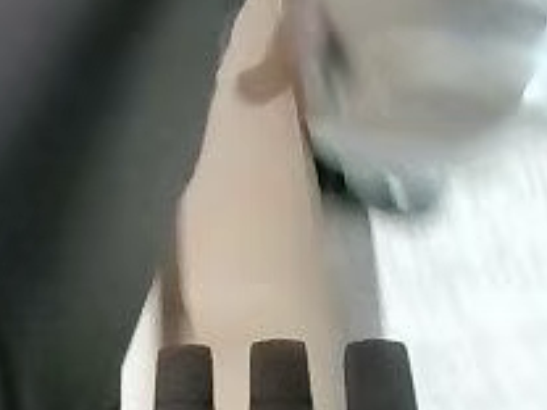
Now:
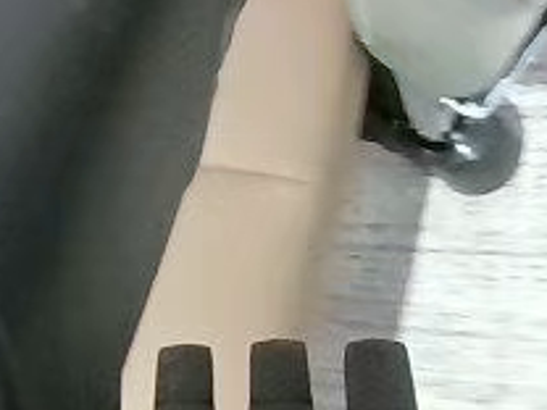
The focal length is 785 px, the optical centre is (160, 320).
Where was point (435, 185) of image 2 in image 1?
[384, 229]
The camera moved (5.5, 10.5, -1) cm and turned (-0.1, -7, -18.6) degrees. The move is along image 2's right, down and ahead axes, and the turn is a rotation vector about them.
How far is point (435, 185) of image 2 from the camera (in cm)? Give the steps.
Match in image 1: (384, 229)
Lens distortion: small
With the camera's turn undone = (384, 229) rotated by (0.1, 7, 18.6) degrees = (509, 319)
Shift in y = 319 - 185 = 134 px
Pixels from centre = 319 - 320 = -1 px
Depth = (focal length · move down - pixels from centre · move ahead) / shift = (785 · 10.5 - (-1) · (-1)) / 134 = (8242.5 - 1) / 134 = 8241.5 / 134 = 61.5 cm
